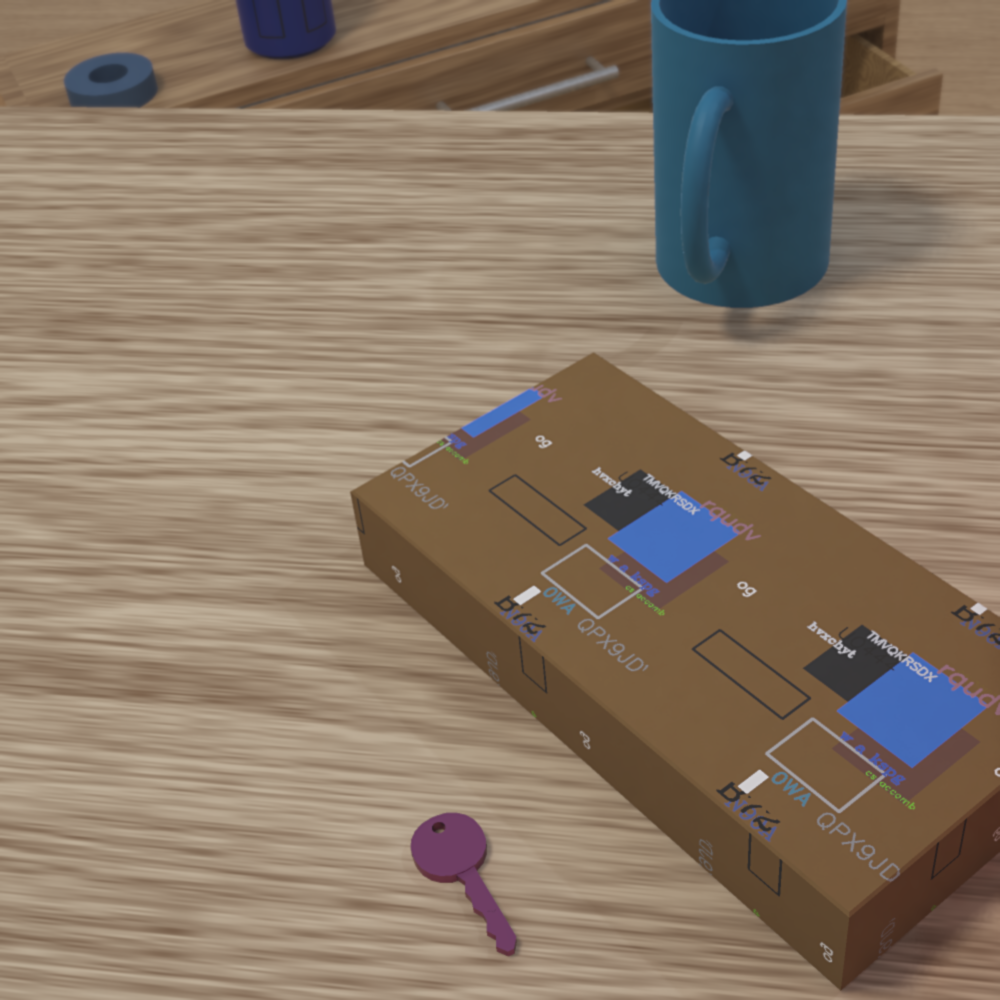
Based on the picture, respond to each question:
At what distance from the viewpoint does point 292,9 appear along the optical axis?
1282mm

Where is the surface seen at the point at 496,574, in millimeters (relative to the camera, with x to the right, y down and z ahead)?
(-1, 23, 492)

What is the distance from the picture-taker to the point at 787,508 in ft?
1.651

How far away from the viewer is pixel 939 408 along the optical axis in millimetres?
588

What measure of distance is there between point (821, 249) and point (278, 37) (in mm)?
774

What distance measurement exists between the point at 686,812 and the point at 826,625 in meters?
0.071

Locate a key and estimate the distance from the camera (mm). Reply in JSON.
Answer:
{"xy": [462, 866], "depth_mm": 453}

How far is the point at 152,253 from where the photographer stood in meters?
0.709

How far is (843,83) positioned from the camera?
1.602 meters

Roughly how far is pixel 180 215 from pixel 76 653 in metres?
0.270

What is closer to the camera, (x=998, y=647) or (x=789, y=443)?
(x=998, y=647)

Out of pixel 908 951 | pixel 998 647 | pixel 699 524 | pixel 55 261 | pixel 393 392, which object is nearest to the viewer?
pixel 908 951

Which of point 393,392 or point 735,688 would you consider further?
point 393,392

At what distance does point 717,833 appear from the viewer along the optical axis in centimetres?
43.1

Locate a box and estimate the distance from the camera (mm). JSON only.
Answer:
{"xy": [712, 651], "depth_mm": 462}

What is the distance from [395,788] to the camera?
47.9cm

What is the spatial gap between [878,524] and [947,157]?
0.244 metres

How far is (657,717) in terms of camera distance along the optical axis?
17.53 inches

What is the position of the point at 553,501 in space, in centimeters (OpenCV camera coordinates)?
(1.7, 0.0, 51.5)
